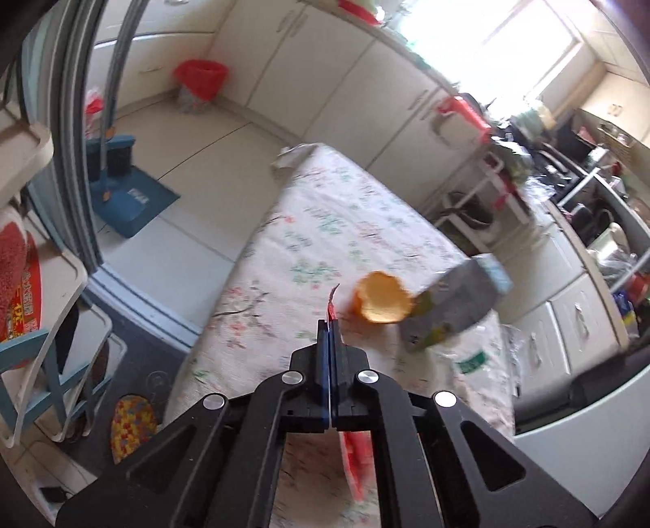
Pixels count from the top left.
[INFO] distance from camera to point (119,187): 50.4 cm
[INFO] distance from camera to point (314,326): 20.1 cm
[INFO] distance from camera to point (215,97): 104.8 cm
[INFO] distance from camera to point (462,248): 112.5 cm
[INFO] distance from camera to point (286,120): 111.7 cm
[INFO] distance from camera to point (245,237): 75.7 cm
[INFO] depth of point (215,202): 76.6 cm
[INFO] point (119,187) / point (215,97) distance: 88.0 cm
